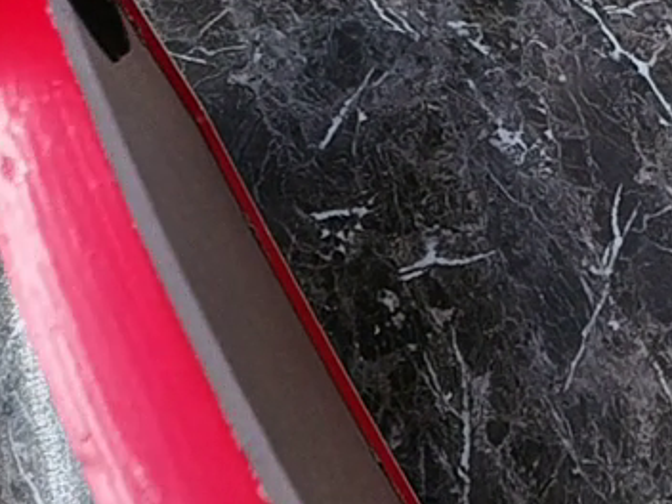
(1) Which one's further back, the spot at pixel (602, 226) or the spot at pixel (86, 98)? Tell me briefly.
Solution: The more distant is the spot at pixel (602, 226).
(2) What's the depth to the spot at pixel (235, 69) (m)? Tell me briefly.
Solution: Estimated at 0.495 m.
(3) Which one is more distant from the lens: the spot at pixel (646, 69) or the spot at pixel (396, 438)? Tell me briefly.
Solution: The spot at pixel (646, 69) is deeper.
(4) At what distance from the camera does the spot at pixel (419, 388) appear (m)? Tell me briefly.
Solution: 0.408 m or so.
